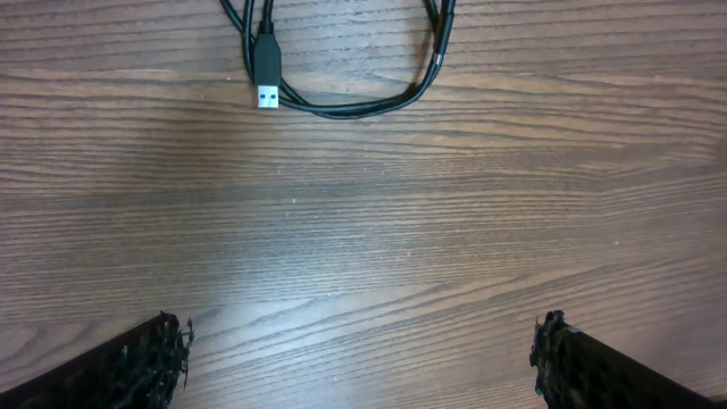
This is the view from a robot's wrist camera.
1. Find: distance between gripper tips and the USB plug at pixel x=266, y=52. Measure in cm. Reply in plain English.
Around 17.6 centimeters, I'd say.
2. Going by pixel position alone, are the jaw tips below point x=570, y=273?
Yes.
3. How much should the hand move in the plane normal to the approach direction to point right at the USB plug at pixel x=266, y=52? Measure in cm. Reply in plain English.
Move 5.6 centimeters left and 5.8 centimeters up.
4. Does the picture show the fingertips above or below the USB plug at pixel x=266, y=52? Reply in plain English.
The fingertips appear below the USB plug at pixel x=266, y=52 in the picture.
